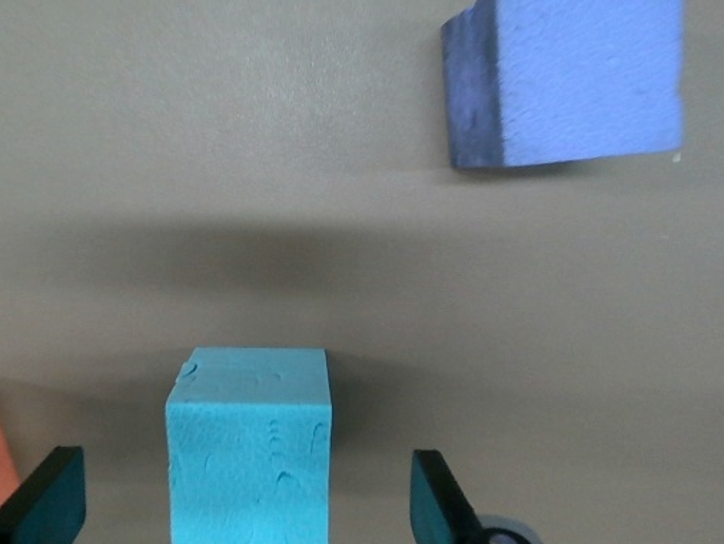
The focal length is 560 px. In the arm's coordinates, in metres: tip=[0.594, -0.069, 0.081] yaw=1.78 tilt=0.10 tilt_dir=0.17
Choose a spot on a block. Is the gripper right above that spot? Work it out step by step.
Block: pixel (246, 410)
Where the gripper would land: (255, 414)
Error right in the image ≈ -0.003 m
Error up in the image ≈ 0.002 m
Image right, in the arm's axes = (cos(yaw), sin(yaw)) = (cos(1.78), sin(1.78)) = (-0.208, 0.978)
Image up, in the arm's axes = (-sin(yaw), cos(yaw)) = (-0.978, -0.208)
Move = error right · image right + error up · image up = -0.003 · (-0.208, 0.978) + 0.002 · (-0.978, -0.208) = (-0.001, -0.003) m
New position = tip + move = (0.594, -0.069) + (-0.001, -0.003) = (0.593, -0.072) m
Distance to move = √((-0.001)² + (-0.003)²) = 0.003 m
Lined up (within 0.02 m)? 0.003 < 0.02, so yes
